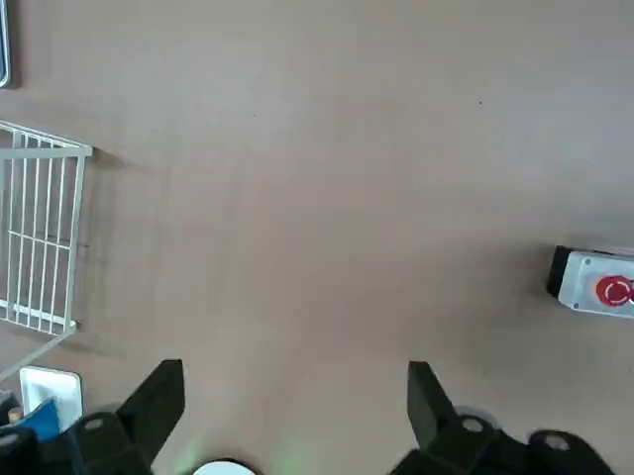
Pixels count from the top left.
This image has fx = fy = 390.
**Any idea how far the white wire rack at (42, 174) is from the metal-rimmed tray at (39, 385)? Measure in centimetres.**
37.8 cm

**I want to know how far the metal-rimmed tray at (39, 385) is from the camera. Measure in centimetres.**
67.4 cm

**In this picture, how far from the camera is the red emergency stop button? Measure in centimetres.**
45.7 cm

